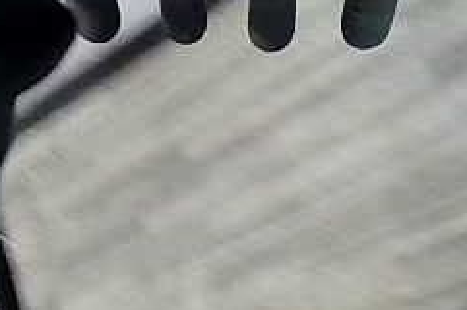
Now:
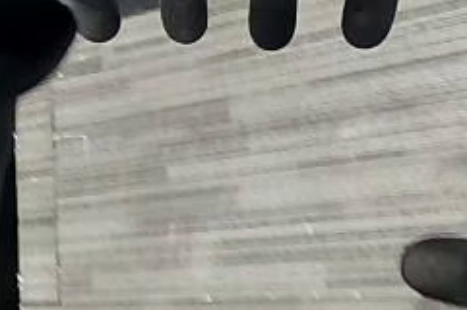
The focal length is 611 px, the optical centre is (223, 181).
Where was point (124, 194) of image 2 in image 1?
[112, 254]
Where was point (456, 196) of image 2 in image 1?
[391, 156]
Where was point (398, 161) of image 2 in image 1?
[333, 143]
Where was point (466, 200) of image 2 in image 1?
[400, 156]
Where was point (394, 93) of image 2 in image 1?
[311, 86]
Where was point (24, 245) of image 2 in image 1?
out of view
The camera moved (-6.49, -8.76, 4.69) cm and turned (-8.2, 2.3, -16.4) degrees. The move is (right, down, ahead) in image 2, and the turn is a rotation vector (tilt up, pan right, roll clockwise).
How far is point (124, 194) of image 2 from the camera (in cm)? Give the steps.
Same point in image 1: (112, 254)
Lens distortion: small
Corrected for the turn = (112, 254) rotated by (8.2, -2.3, 16.4) degrees = (83, 130)
Disparity in y = 130 - 194 = -64 px
Pixels from centre = 130 - 181 = -51 px
Depth = (focal length * move down - pixels from centre * move ahead) / disparity = (611 * (-8.76) - (-51) * 4.69) / (-64) = (-5352.36 - (-239.19)) / (-64) = -5113.17 / (-64) = 79.9 cm
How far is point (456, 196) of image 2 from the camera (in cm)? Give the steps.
Same point in image 1: (391, 156)
Lens distortion: small
Corrected for the turn = (391, 156) rotated by (8.2, -2.3, 16.4) degrees = (379, 115)
Disparity in y = 115 - 196 = -81 px
Pixels from centre = 115 - 181 = -66 px
Depth = (focal length * move down - pixels from centre * move ahead) / disparity = (611 * (-8.76) - (-66) * 4.69) / (-81) = (-5352.36 - (-309.54)) / (-81) = -5042.82 / (-81) = 62.3 cm
